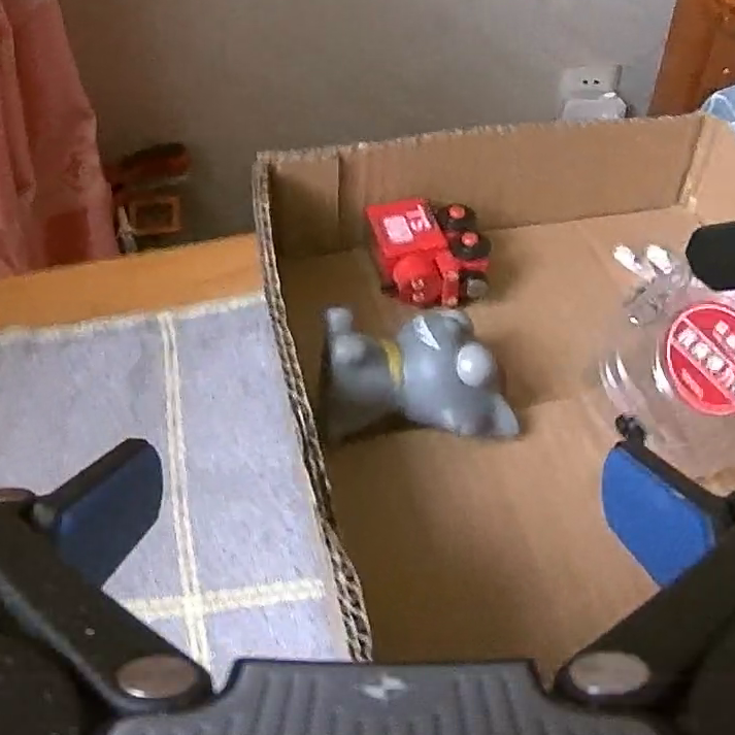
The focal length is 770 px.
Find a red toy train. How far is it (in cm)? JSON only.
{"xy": [429, 253], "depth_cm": 34.3}
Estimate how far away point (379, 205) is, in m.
0.36
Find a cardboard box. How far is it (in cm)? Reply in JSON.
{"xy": [480, 550], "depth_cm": 26.2}
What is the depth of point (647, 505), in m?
0.12
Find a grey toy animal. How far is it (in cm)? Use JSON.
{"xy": [434, 374], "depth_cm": 27.7}
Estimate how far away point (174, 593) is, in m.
0.26
